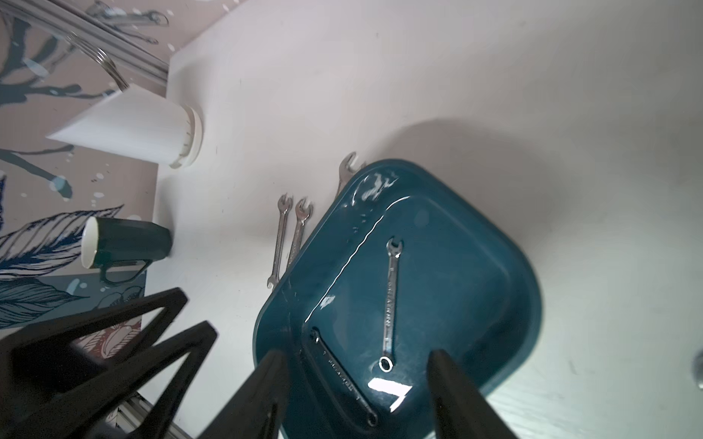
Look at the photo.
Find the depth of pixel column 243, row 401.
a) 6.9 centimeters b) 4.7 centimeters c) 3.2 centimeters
a) 6.9 centimeters
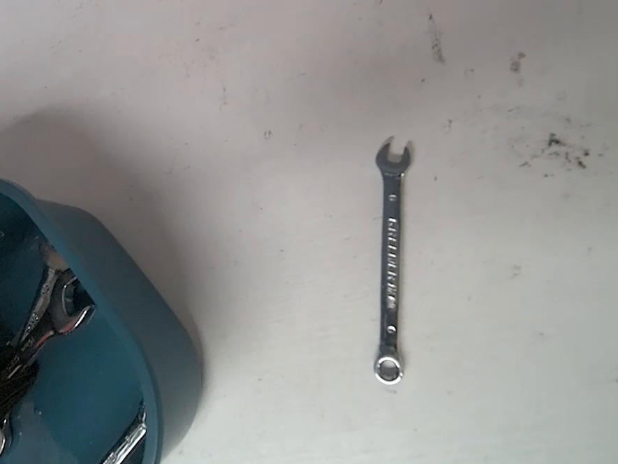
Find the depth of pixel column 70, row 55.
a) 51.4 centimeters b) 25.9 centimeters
b) 25.9 centimeters
